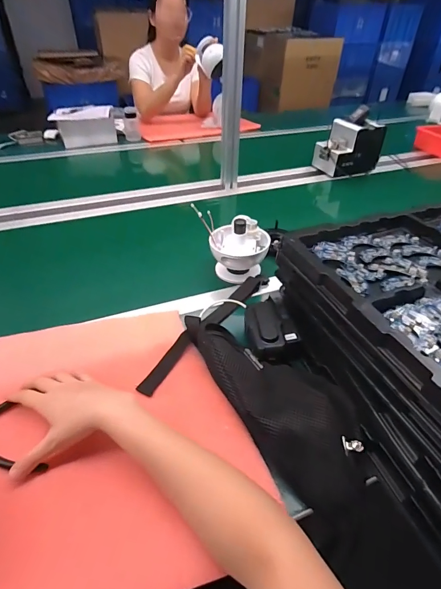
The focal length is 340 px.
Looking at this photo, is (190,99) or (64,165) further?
(190,99)

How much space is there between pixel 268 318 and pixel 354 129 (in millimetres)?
848

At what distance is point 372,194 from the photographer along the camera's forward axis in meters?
1.222

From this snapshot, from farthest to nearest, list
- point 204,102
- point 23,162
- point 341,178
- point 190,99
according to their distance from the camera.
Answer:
point 190,99
point 204,102
point 23,162
point 341,178

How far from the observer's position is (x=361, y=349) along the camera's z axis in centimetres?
42.1

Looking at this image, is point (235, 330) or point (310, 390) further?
point (235, 330)

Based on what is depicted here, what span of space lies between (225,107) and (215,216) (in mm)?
327

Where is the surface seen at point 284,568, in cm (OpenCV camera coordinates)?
(5.0, 21.5, 26.9)

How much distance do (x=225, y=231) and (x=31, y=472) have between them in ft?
1.657

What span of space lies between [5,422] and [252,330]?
0.344m

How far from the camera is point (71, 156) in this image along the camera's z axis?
127.8 centimetres

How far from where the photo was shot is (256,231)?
0.686m

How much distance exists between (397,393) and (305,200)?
0.953 m

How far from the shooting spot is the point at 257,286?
654 millimetres

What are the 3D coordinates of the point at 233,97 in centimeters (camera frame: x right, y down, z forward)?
(3.5, -50.9, 88.9)

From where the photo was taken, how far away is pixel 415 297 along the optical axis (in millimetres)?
448

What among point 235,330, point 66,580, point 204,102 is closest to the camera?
point 66,580

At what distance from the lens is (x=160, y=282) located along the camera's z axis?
3.709 feet

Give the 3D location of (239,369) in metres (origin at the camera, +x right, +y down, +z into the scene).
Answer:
(0.026, 0.101, 0.462)

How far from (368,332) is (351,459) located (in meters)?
0.144

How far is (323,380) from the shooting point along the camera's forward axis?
1.560ft

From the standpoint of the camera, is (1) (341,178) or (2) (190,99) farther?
(2) (190,99)

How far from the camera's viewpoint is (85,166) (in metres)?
1.320
